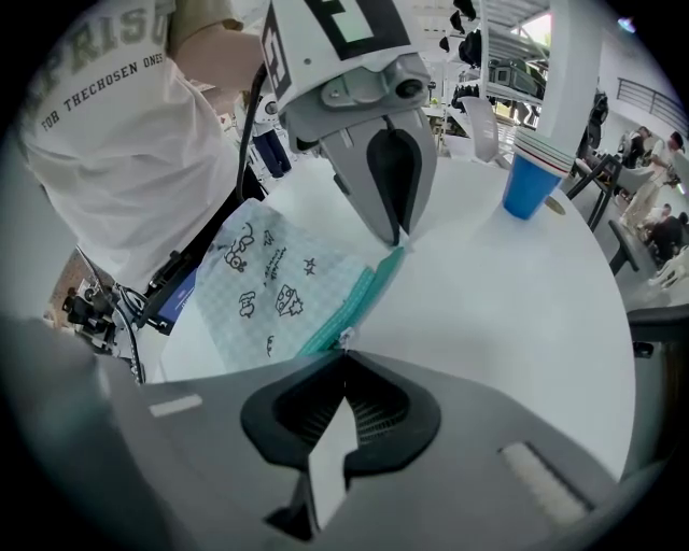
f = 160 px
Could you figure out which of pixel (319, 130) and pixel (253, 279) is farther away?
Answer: pixel (253, 279)
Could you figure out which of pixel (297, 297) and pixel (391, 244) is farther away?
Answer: pixel (391, 244)
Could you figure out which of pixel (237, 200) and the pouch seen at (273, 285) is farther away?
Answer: pixel (237, 200)
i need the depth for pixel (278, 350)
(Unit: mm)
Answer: 104
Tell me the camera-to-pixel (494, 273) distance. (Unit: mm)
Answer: 116
